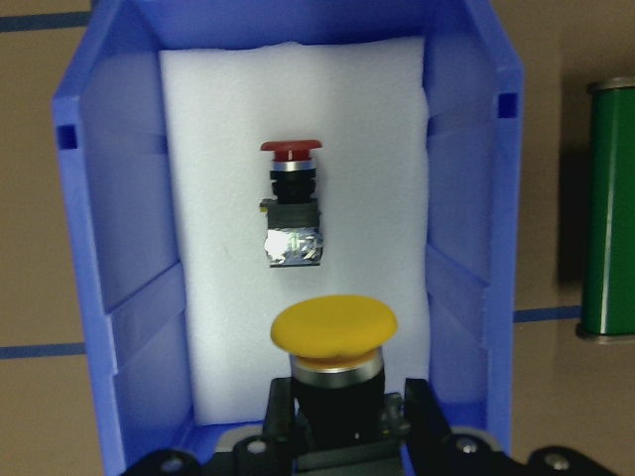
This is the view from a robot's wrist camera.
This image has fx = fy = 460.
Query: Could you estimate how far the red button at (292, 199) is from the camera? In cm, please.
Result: 28.3 centimeters.
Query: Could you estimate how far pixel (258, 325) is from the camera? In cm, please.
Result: 32.6 centimeters.
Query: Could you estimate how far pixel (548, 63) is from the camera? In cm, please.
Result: 32.9 centimeters.
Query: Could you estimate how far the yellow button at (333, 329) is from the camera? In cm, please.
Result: 14.0 centimeters.
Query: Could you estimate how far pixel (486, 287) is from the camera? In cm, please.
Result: 21.4 centimeters.
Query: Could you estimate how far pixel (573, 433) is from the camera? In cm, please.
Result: 38.1 centimeters.
